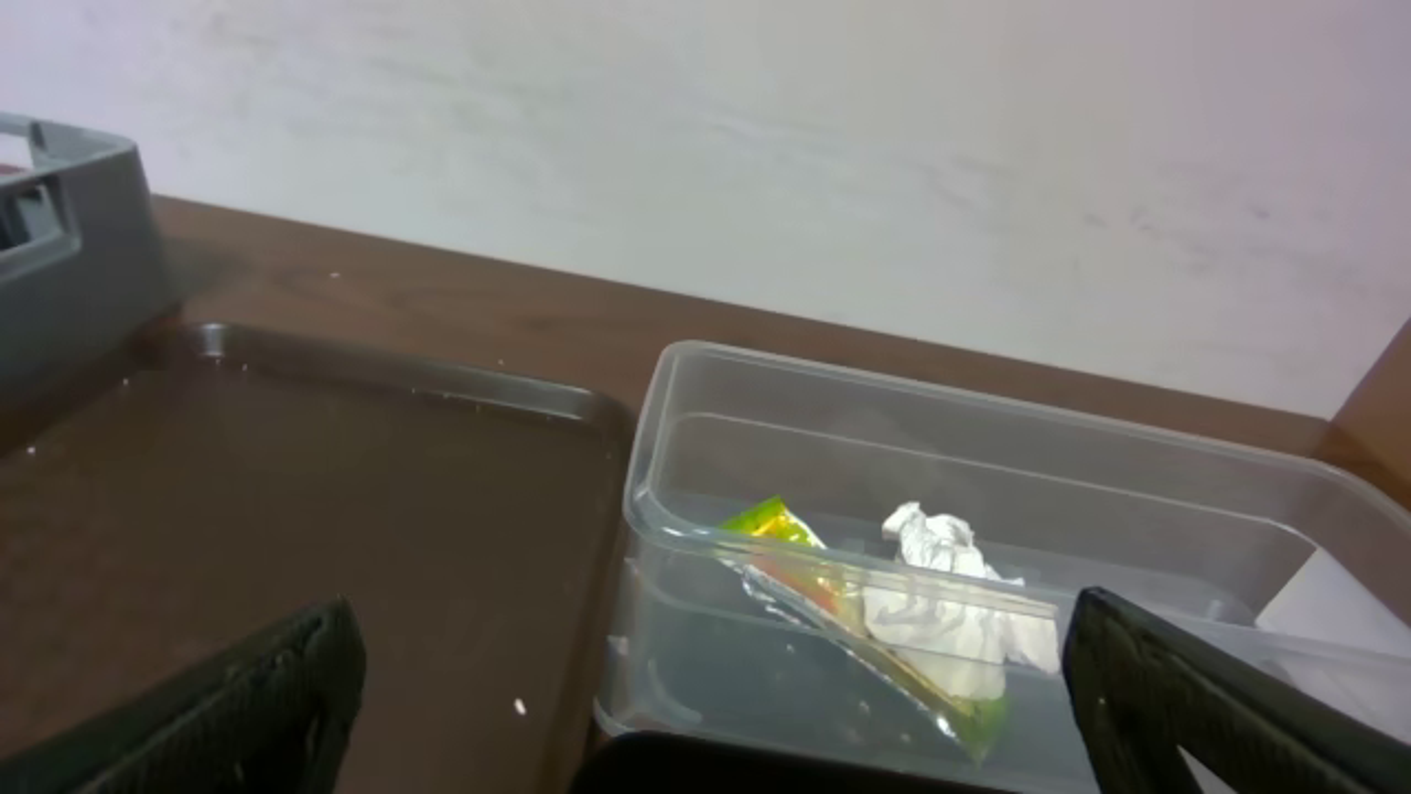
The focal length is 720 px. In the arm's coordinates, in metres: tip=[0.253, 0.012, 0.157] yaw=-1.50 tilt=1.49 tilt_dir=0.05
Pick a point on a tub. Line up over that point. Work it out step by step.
Tub: at (706, 477)
Where the gripper would land: below the picture
Error right in the picture ≈ 0.022 m
Error up in the picture ≈ 0.220 m
Picture right, in the arm's axes = (cos(yaw), sin(yaw)) = (cos(-1.50), sin(-1.50)) = (0.071, -0.997)
Picture up, in the arm's axes = (-sin(yaw), cos(yaw)) = (0.997, 0.071)
Move = error right × picture right + error up × picture up = 0.022 × (0.071, -0.997) + 0.220 × (0.997, 0.071) = (0.221, -0.006) m
New position = tip + move = (0.253, 0.012) + (0.221, -0.006) = (0.474, 0.006) m
Length of the move = √(0.221² + (-0.006)²) = 0.221 m
Lined up before the move (within 0.02 m)? 0.221 ≥ 0.02, so no
